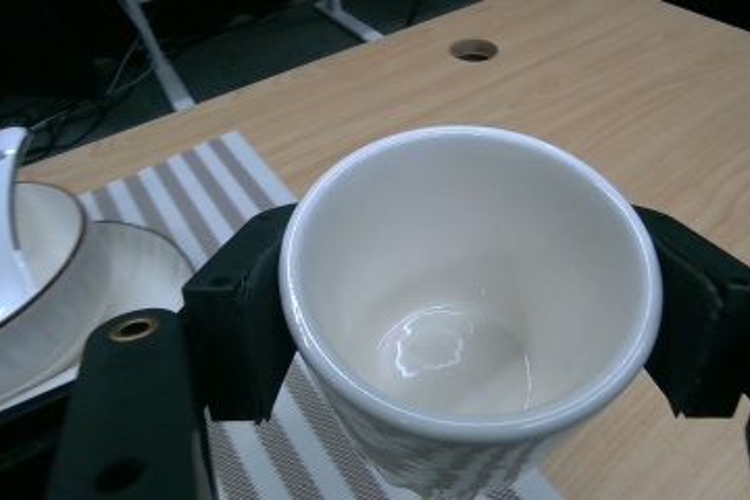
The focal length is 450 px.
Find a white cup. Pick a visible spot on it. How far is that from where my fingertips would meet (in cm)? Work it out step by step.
Where the fingertips would meet: pixel (449, 230), depth ≈ 10.8 cm
White cup: pixel (469, 286), depth ≈ 12.6 cm
Forward = object depth - fingertip depth = 12.6 - 10.8 = 1.8 cm
Right of the fingertips ≈ 0.6 cm
Down from the fingertips ≈ 1.5 cm
Distance = √(forward² + right² + down²) = √(1.8² + 0.6² + 1.5²) = 2.4 cm
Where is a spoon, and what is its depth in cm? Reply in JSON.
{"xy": [11, 282], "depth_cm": 22.6}
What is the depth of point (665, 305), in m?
0.086
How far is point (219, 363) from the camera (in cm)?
7.5
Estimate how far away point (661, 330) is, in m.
0.088
